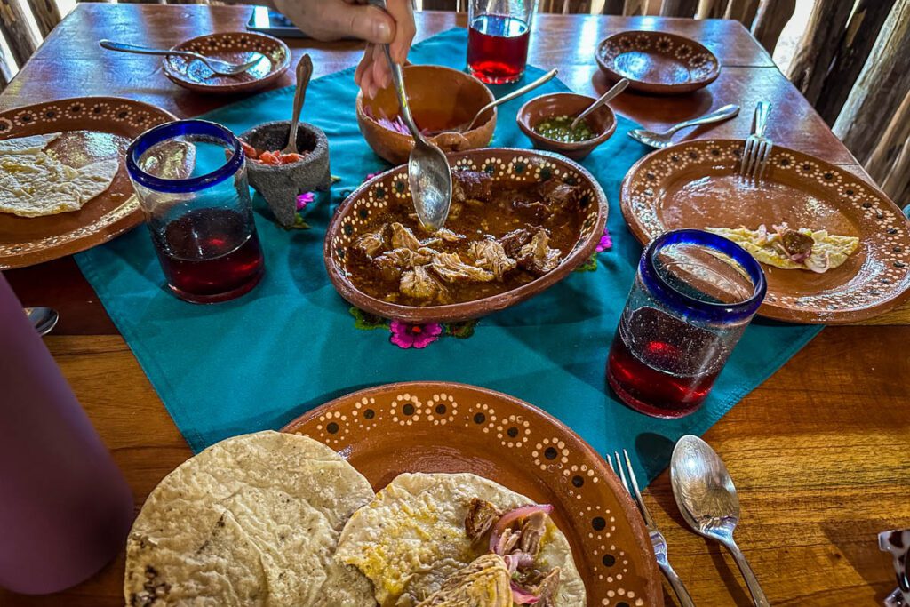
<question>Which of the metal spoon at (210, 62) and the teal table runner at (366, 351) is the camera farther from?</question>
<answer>The metal spoon.</answer>
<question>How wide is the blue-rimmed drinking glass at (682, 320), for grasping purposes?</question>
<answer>8.3 cm.</answer>
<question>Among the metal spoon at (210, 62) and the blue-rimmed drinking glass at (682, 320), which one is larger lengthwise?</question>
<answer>The metal spoon.</answer>
